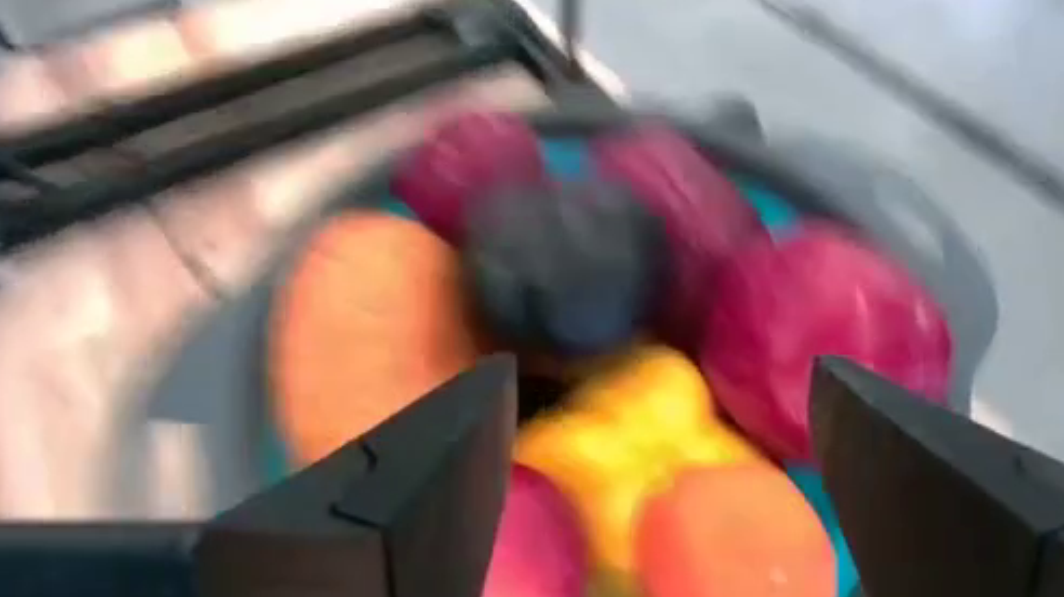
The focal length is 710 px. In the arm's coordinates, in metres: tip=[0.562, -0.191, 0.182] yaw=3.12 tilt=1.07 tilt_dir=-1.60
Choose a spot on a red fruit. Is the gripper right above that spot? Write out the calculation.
Red fruit: pixel (816, 299)
Spot straight below the gripper: (647, 518)
Error right in the picture ~ 0.039 m
Error up in the picture ~ 0.043 m
Picture right, in the arm's axes = (cos(yaw), sin(yaw)) = (cos(3.12), sin(3.12)) = (-1.000, 0.022)
Picture up, in the arm's axes = (-sin(yaw), cos(yaw)) = (-0.022, -1.000)
Move = error right * picture right + error up * picture up = 0.039 * (-1.000, 0.022) + 0.043 * (-0.022, -1.000) = (-0.040, -0.042) m
Goal = tip + move = (0.562, -0.191) + (-0.040, -0.042) = (0.522, -0.233) m
Distance to move = sqrt((-0.040)**2 + (-0.042)**2) = 0.058 m
Lined up (within 0.02 m)? 0.058 >= 0.02, so no
